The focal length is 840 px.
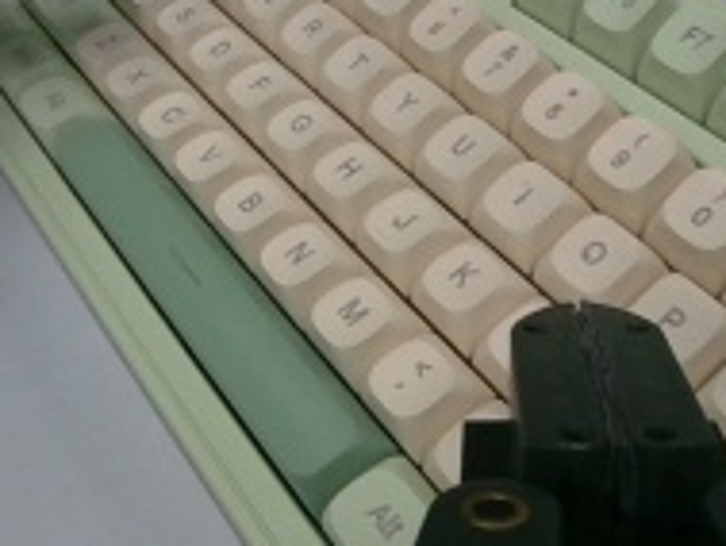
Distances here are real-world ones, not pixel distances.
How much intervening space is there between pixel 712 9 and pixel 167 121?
12.1 cm

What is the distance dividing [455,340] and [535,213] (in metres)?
0.028

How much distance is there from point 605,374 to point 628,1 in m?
0.112

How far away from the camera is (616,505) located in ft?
0.229

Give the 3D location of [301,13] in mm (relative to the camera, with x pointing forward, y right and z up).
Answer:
(206, -13, 61)

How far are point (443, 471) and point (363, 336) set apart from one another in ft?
0.099

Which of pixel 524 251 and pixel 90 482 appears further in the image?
pixel 90 482

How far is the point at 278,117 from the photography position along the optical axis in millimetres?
189

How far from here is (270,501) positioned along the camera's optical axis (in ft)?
0.473

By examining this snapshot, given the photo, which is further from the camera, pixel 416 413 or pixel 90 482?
pixel 90 482

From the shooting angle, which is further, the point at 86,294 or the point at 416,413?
the point at 86,294

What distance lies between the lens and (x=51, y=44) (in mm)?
239

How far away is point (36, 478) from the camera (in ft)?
0.629

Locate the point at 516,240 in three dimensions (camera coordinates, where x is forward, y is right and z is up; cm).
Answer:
(15.2, 2.9, 0.6)

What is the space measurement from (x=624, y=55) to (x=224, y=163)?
87 millimetres

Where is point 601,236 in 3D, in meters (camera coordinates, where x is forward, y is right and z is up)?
(0.144, 0.042, 0.007)

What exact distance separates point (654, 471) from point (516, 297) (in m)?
0.077

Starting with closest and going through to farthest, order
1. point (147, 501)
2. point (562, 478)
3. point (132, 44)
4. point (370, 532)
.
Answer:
1. point (562, 478)
2. point (370, 532)
3. point (147, 501)
4. point (132, 44)

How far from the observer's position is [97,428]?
19.4cm

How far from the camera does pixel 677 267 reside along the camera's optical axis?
13.9 cm

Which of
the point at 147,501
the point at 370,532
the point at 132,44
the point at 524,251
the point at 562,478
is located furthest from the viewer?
the point at 132,44

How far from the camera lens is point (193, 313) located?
6.62 inches

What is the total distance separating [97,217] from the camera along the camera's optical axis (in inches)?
7.69
